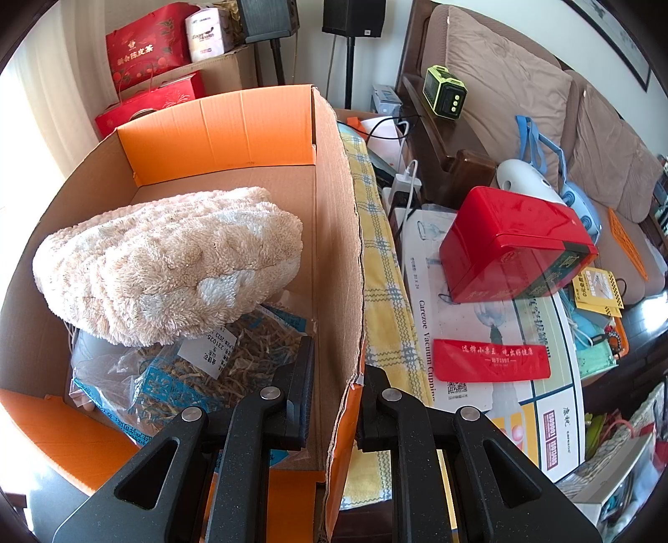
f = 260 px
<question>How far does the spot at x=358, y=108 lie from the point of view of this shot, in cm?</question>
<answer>That's 89.3 cm.</answer>
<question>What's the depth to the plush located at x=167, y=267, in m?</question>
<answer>Roughly 0.073 m from the viewpoint.</answer>
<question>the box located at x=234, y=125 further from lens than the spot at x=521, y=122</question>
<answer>Nope.</answer>
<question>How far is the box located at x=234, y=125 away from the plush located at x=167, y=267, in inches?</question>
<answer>The distance is about 8.3 in.</answer>
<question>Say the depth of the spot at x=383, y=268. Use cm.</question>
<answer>The camera is 19.6 cm from the spot at x=383, y=268.</answer>
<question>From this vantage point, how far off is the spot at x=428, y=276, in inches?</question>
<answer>Close to 11.5 in.</answer>
